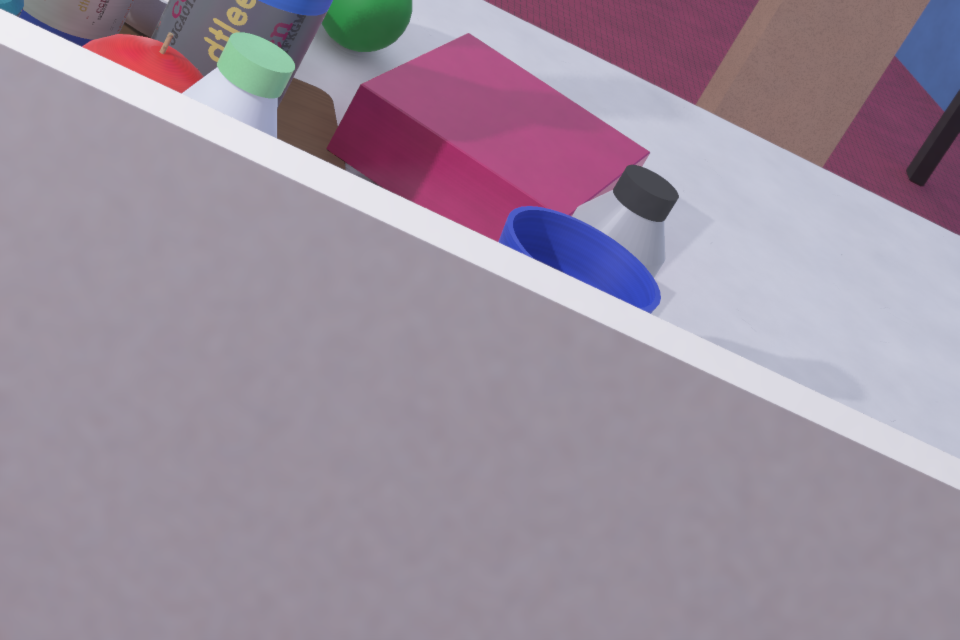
Prompt: Estimate the distance between the camera and the box near (479, 138).
Response: 4.0 feet

Prompt: Nearer to camera: the point at (854, 327), or the point at (661, 41)?
Response: The point at (854, 327)

Prompt: Say the depth of the point at (467, 171).
Response: 3.9 feet

Prompt: What's the z-distance of the point at (531, 162) from the camera?
Response: 4.0 feet

Prompt: Find out if the point at (693, 246) is farther than 6 feet from the camera
Write 1 for yes and 0 for no.
Response: 0

Prompt: I need to know which is nearer the camera, the point at (630, 266) or the point at (392, 19).
Response: The point at (630, 266)

